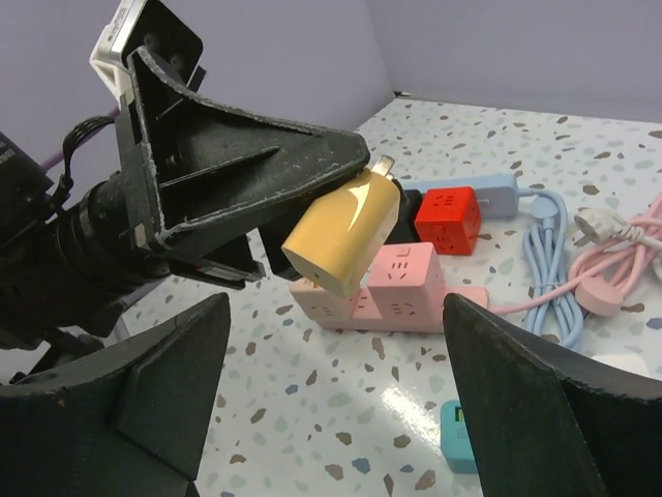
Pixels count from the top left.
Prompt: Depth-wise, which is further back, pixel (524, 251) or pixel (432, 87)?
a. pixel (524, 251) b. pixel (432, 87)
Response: b

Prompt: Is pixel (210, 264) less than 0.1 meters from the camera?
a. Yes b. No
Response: b

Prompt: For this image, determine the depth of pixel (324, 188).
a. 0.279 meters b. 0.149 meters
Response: b

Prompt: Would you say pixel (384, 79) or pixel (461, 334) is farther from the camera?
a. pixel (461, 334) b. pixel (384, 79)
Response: b

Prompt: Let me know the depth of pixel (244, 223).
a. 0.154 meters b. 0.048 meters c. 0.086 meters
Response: a

